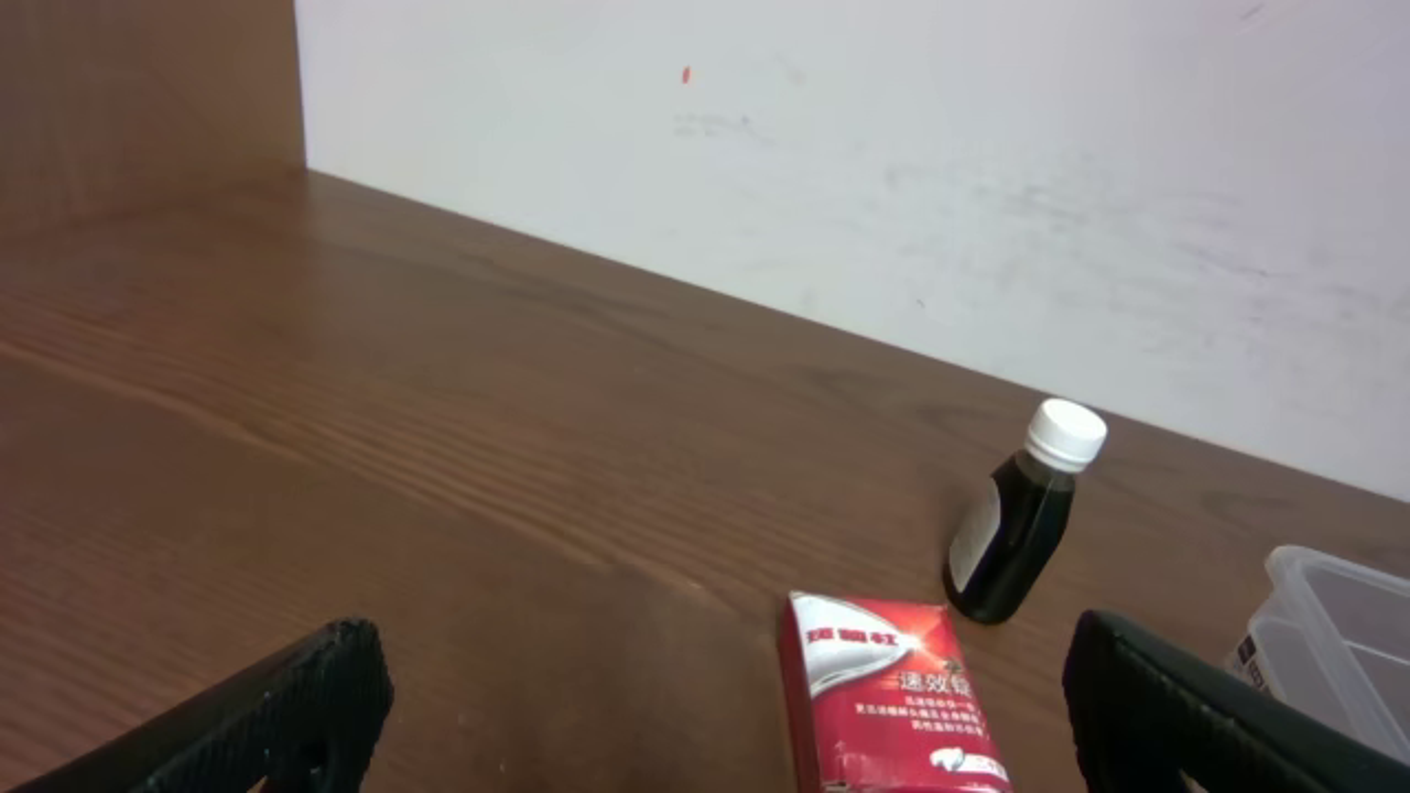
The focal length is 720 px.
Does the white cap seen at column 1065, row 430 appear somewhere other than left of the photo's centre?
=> yes
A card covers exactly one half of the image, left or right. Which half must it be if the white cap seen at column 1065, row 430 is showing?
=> left
